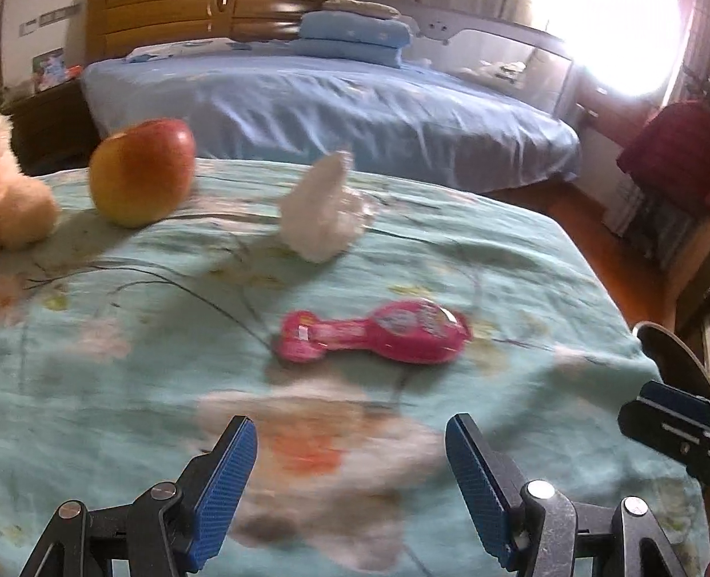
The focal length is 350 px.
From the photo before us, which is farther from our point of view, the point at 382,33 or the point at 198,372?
the point at 382,33

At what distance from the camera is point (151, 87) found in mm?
447

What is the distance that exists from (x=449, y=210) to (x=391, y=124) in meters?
0.286

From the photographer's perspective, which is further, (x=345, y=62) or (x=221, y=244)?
(x=345, y=62)

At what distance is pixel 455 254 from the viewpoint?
27.1cm

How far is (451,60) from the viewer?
5.767 feet

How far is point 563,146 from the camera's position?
1.178 m

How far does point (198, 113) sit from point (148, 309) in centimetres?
31.2

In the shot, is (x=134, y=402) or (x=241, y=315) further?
(x=241, y=315)

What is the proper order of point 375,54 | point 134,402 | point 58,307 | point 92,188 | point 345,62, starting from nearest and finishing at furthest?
point 134,402, point 58,307, point 92,188, point 345,62, point 375,54

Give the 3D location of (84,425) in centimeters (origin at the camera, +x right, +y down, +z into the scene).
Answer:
(-12.9, 6.0, 12.1)

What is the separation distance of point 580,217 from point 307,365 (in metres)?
2.238

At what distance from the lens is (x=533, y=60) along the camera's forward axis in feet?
4.580

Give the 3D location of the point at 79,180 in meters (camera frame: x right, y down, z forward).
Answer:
(-0.301, -0.131, 0.289)

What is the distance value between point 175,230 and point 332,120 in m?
0.315

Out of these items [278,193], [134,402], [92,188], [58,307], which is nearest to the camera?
[134,402]

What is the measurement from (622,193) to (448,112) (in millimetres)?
1878

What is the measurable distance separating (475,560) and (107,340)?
21.4cm

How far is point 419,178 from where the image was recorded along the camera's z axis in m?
0.627

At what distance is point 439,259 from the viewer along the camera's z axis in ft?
0.856

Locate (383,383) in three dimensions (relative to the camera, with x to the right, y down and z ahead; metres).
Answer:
(0.014, 0.047, 0.171)

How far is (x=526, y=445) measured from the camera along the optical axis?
0.155 meters

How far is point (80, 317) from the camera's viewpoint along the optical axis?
166mm
